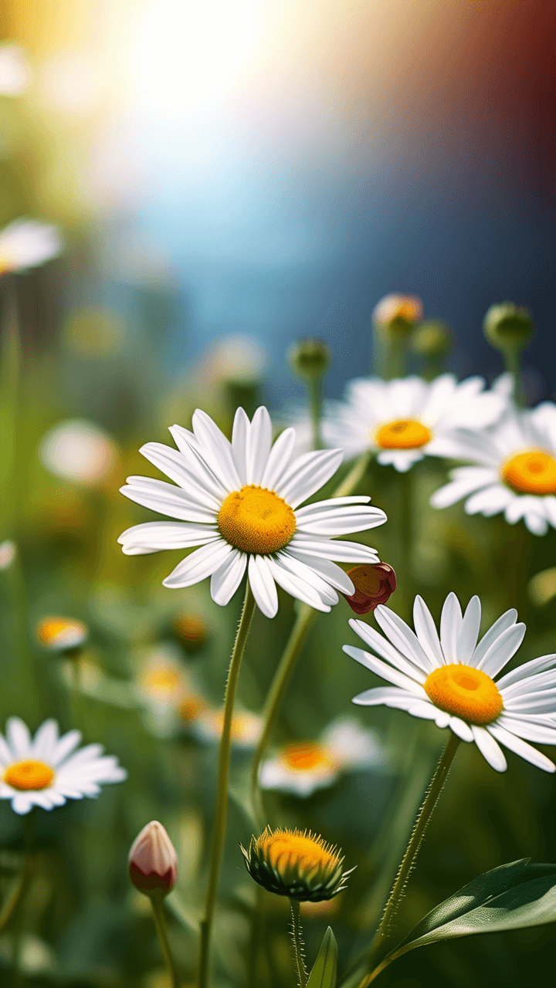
Planning a pinch grasp: is the white daisy flower at x=250, y=514 narrower than the 3 centimetres finger gap?

no

Estimate the white petal at x=165, y=536's real width, not how big it looks in the image. Answer in centimeters. Leave out the unit.

0.5

How far are the green stem at x=411, y=854 and the daisy bud at x=295, y=864 from each other? Answer in centimeters. Leave out the unit.

2.3

ok so the daisy bud at x=295, y=864 or the blurred white flower at x=410, y=417, which is the big one

blurred white flower

Actual length of the white petal at x=165, y=536, please. Answer in centimeters. Leave out the unit.

1.7

how far away is the daisy bud at x=295, y=864 from the camera in this shot
Answer in centimeters. Leave out the unit.

21.2

